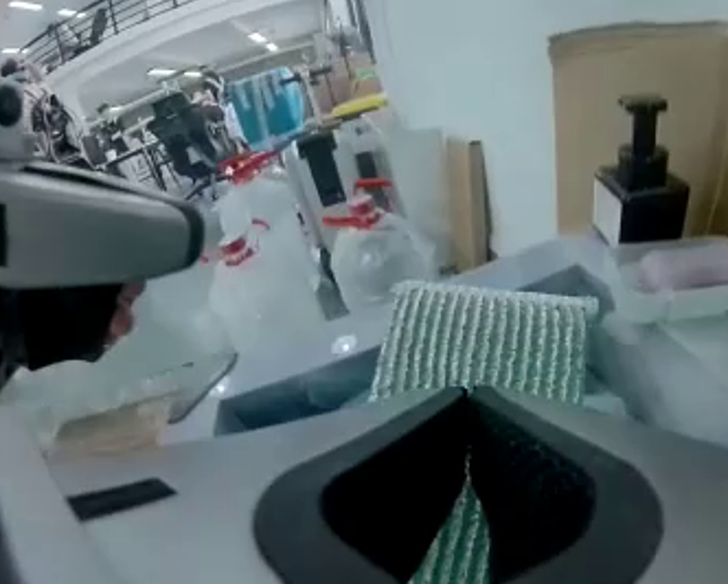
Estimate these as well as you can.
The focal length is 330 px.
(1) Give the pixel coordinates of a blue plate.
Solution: no blue plate in view
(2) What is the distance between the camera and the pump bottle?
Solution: 7.5 inches
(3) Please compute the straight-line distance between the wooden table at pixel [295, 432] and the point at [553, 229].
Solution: wooden table not visible
